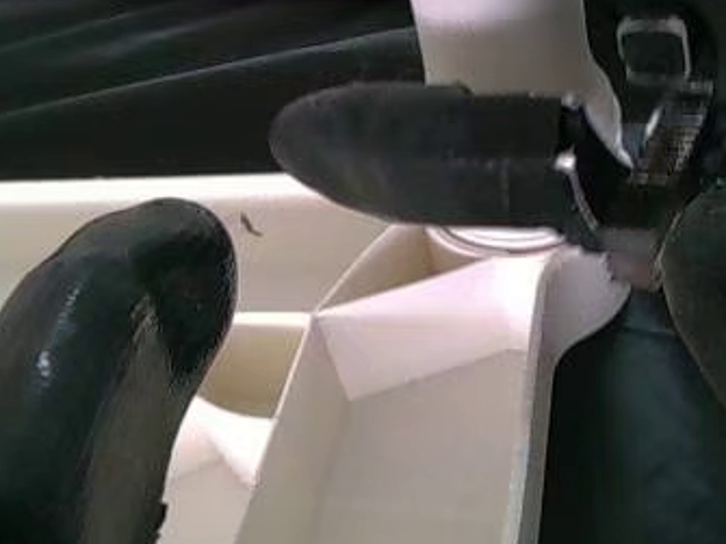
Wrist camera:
Q: How do the spot at pixel column 670, row 27 and the spot at pixel column 122, row 235 compare, which is closer to the camera? Format: JSON
A: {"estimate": "spot at pixel column 122, row 235"}
Q: So how far away from us is the spot at pixel column 180, row 100 in this picture? (Unit: m) Format: JSON
A: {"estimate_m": 0.407}
Q: Which is closer to the camera if you compare the spot at pixel column 326, row 124 and the spot at pixel column 653, row 486? Format: JSON
A: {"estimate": "spot at pixel column 326, row 124"}
Q: How far from the camera would you say the spot at pixel column 493, row 339 is? (Unit: m) Format: JSON
A: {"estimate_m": 0.219}
